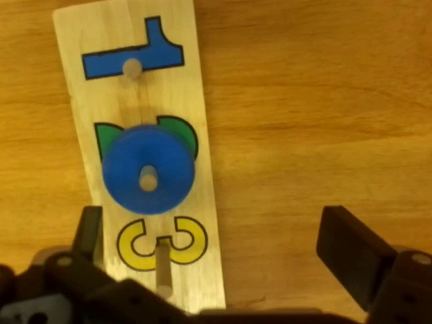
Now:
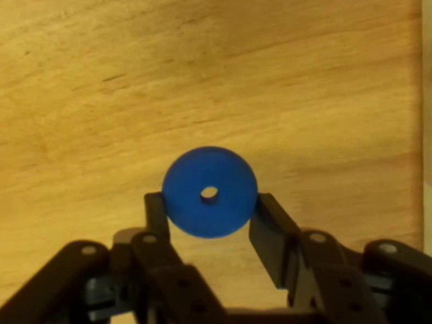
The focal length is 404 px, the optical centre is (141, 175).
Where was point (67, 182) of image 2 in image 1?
out of view
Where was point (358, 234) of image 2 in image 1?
hidden
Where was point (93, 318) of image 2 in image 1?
on the gripper
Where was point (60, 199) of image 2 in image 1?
out of view
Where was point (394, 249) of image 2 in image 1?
on the gripper
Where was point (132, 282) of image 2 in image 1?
on the gripper
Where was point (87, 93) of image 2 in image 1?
out of view
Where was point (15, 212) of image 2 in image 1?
out of view
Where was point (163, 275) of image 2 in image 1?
on the gripper
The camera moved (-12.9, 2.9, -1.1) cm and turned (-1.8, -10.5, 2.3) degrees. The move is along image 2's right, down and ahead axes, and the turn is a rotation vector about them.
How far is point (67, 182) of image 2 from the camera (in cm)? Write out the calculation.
In image 1: out of view, so can't triangulate
Estimated depth ≈ 24.3 cm
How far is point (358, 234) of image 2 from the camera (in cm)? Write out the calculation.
In image 1: hidden, so can't triangulate
Estimated depth ≈ 22.7 cm
